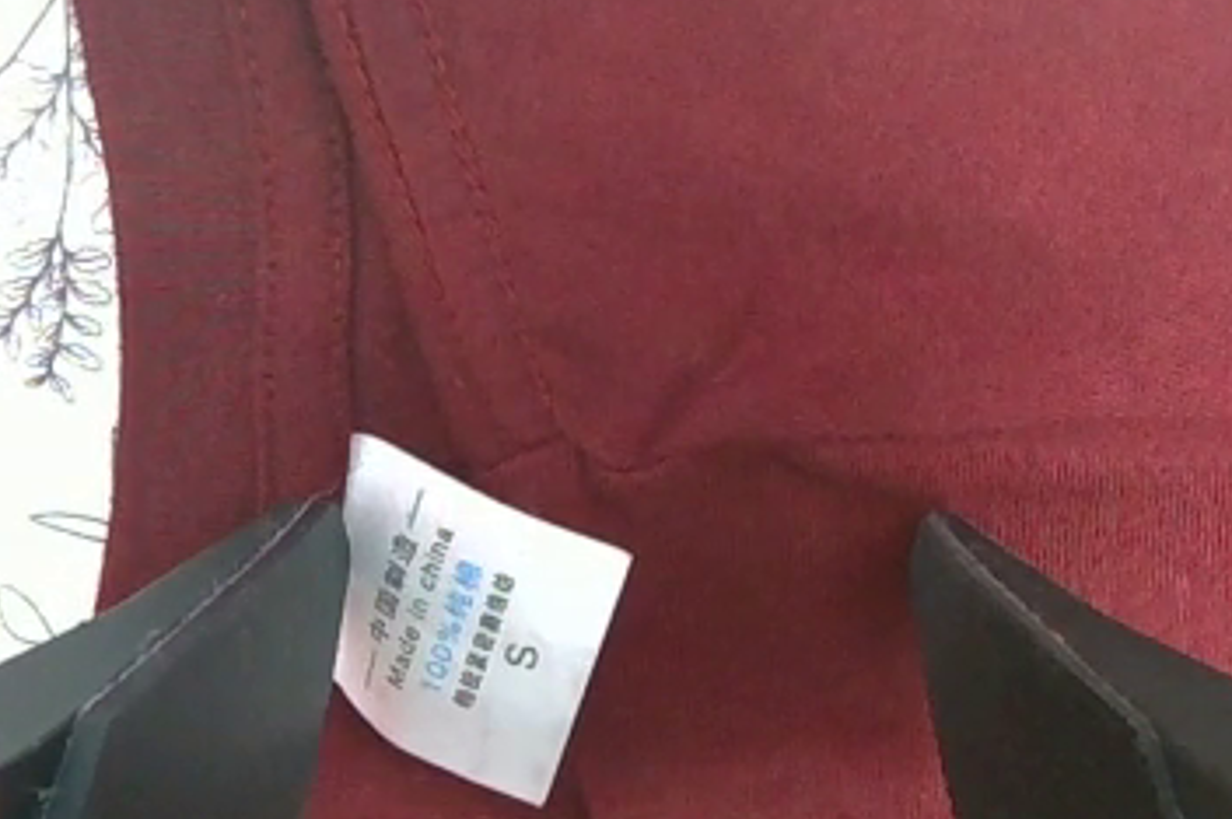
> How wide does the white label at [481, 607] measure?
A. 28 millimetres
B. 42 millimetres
A. 28 millimetres
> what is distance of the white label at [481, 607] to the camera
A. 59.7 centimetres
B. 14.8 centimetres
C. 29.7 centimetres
B. 14.8 centimetres
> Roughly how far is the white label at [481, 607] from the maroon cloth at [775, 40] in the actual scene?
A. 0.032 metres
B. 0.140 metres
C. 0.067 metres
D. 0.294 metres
C. 0.067 metres
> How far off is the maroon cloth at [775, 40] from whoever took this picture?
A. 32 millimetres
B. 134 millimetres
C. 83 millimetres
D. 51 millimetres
B. 134 millimetres
